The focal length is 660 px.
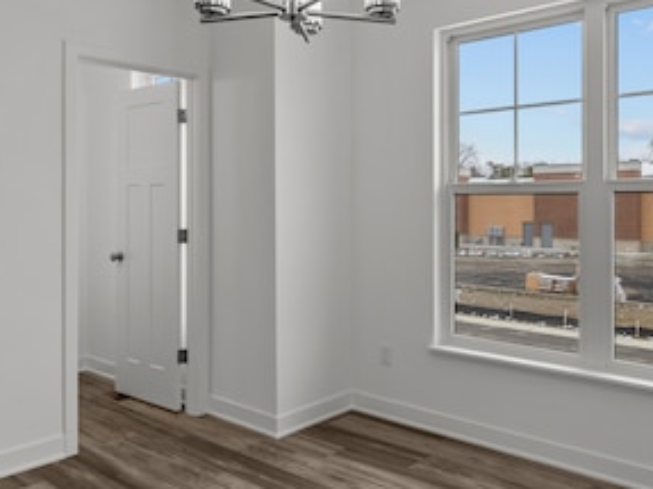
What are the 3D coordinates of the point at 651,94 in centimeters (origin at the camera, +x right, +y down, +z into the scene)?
(153, -71, 294)

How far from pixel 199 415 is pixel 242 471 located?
0.91 metres

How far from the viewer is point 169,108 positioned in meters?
4.21

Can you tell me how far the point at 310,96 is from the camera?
387cm

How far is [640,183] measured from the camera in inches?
117

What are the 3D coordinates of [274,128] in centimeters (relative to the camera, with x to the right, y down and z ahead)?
(-28, -66, 371)

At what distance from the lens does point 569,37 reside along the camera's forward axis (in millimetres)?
3224

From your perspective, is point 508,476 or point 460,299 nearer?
point 508,476

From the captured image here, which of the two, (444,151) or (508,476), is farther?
(444,151)

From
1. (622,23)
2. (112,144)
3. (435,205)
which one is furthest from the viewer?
(112,144)

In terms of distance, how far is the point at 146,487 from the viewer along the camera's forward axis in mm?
3234

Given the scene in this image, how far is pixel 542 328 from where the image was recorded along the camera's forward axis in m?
3.41

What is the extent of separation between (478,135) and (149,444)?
97.5 inches

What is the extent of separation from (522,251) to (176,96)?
7.55 ft

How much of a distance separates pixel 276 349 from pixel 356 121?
4.80ft

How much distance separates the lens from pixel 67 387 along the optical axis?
366 cm

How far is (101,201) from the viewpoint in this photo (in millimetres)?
5012

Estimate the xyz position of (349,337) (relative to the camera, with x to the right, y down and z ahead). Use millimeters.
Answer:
(162, 578, 4235)

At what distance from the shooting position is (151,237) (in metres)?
4.46

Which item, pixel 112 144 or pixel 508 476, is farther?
pixel 112 144

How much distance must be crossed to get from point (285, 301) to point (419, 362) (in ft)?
2.80

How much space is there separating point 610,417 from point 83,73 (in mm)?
4263

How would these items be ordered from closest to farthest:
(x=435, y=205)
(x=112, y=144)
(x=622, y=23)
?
(x=622, y=23) < (x=435, y=205) < (x=112, y=144)
